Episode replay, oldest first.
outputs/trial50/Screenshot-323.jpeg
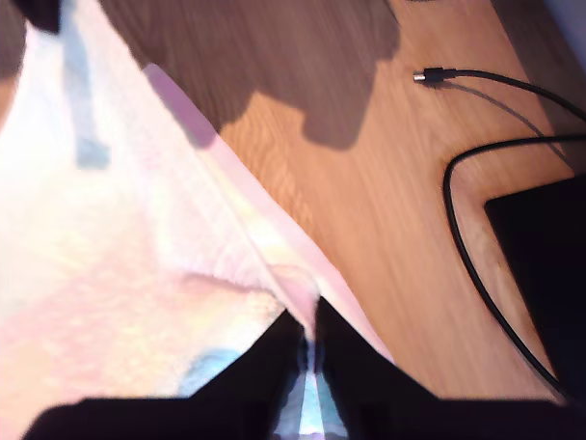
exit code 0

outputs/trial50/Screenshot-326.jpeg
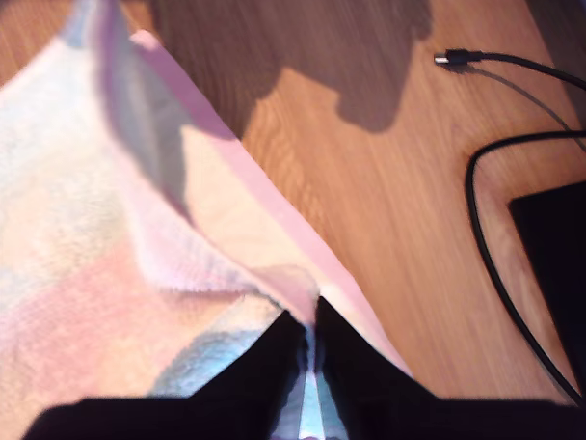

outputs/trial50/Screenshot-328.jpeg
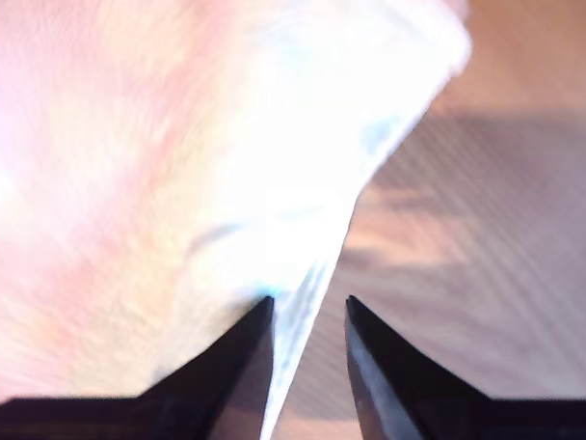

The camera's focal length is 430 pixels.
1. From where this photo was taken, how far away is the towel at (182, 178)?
Around 6.3 inches
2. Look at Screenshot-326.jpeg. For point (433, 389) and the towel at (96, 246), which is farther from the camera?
Point (433, 389)
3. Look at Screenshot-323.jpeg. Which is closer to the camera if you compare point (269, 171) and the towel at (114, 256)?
The towel at (114, 256)
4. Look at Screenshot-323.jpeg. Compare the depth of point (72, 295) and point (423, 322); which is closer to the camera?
Point (72, 295)
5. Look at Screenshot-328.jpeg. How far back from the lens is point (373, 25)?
Around 6.0 inches
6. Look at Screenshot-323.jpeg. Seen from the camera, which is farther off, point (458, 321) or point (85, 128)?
Point (458, 321)
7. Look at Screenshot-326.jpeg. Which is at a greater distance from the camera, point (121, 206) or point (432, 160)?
Point (432, 160)
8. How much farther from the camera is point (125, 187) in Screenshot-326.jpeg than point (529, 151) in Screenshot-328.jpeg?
1.5 inches
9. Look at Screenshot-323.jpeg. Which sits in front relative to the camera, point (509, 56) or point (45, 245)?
Point (45, 245)
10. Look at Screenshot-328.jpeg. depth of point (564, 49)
Around 5.8 inches
